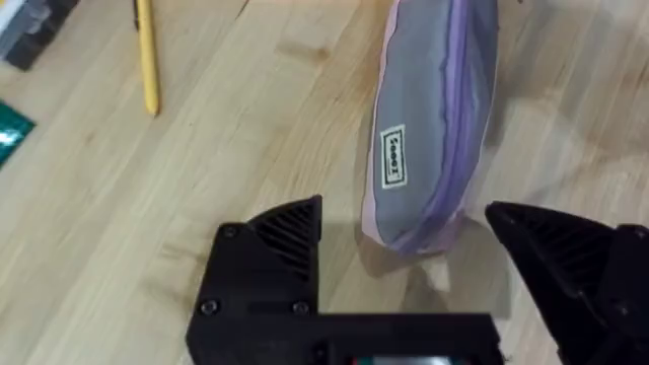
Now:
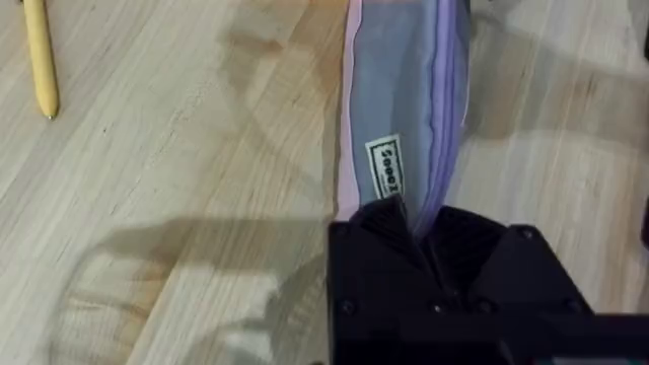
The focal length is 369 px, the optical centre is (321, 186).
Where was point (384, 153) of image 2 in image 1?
[392, 141]
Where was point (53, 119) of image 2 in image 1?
[155, 116]
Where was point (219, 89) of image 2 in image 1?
[275, 91]
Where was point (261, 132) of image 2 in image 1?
[307, 125]
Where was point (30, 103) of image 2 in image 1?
[141, 105]
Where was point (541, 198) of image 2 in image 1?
[573, 187]
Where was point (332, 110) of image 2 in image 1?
[369, 105]
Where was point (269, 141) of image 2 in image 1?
[313, 133]
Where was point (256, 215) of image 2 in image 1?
[299, 193]
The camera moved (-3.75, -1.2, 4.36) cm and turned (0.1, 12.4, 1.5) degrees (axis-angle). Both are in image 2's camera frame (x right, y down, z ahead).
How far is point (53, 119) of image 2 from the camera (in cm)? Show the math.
In image 1: (155, 116)
Lens distortion: small
Without the rotation = (155, 116) rotated by (-0.1, -12.4, -1.5) degrees = (45, 113)
Shift in x = 45 - 53 = -8 px, too small to triangulate
Estimated depth ≈ 23.2 cm
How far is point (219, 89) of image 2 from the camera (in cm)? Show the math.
In image 1: (275, 91)
Lens distortion: small
Without the rotation = (275, 91) rotated by (-0.1, -12.4, -1.5) degrees = (188, 89)
Shift in x = 188 - 219 = -31 px
Pixels from centre = 188 - 321 = -133 px
Depth = (focal length × move right - pixels from centre × move ahead) / shift = (369 × (-3.75) - (-133) × 4.36) / (-31) = (-1383.75 - (-579.88)) / (-31) = -803.87 / (-31) = 25.9 cm
